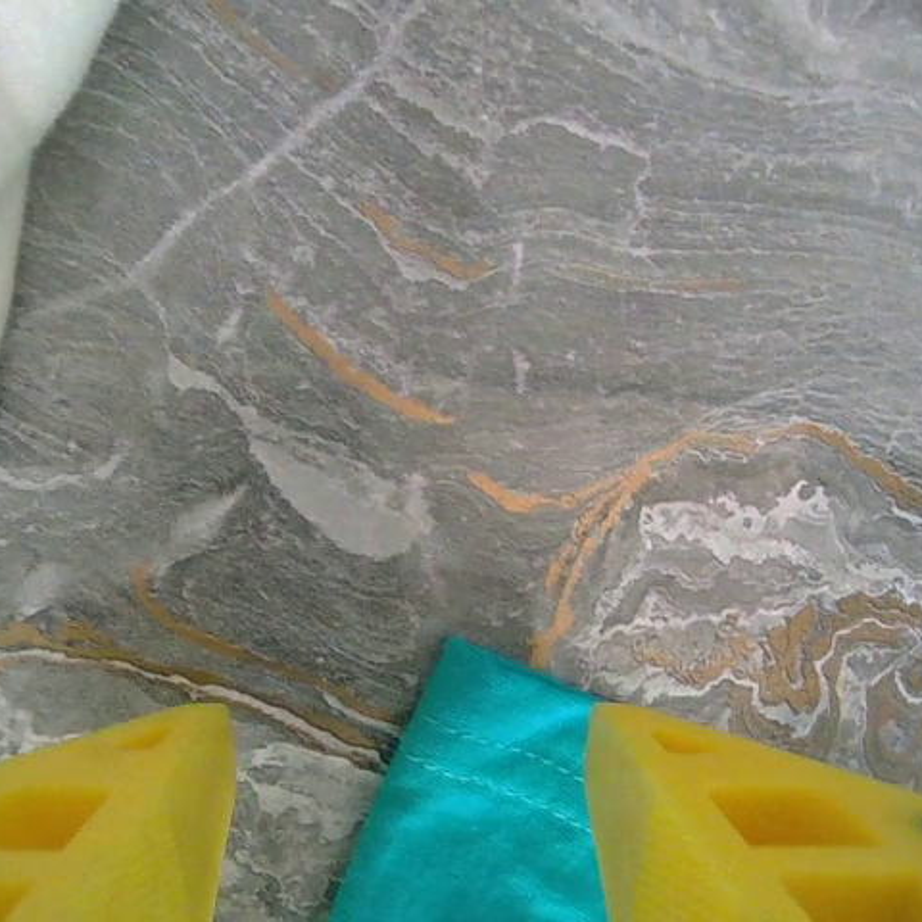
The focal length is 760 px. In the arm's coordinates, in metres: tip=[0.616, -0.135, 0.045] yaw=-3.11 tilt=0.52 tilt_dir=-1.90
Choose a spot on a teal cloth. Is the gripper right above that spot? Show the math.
Teal cloth: at (477, 830)
Where the gripper would land: (387, 707)
Error right in the picture ≈ 0.013 m
Error up in the picture ≈ -0.017 m
Picture right, in the arm's axes = (cos(yaw), sin(yaw)) = (cos(-3.11), sin(-3.11)) = (-1.000, -0.032)
Picture up, in the arm's axes = (-sin(yaw), cos(yaw)) = (0.032, -1.000)
Move = error right × picture right + error up × picture up = 0.013 × (-1.000, -0.032) + (-0.017) × (0.032, -1.000) = (-0.014, 0.017) m
Target = tip + move = (0.616, -0.135) + (-0.014, 0.017) = (0.602, -0.118) m
Length of the move = √((-0.014)² + 0.017²) = 0.022 m
Lined up (within 0.02 m)? 0.022 ≥ 0.02, so no
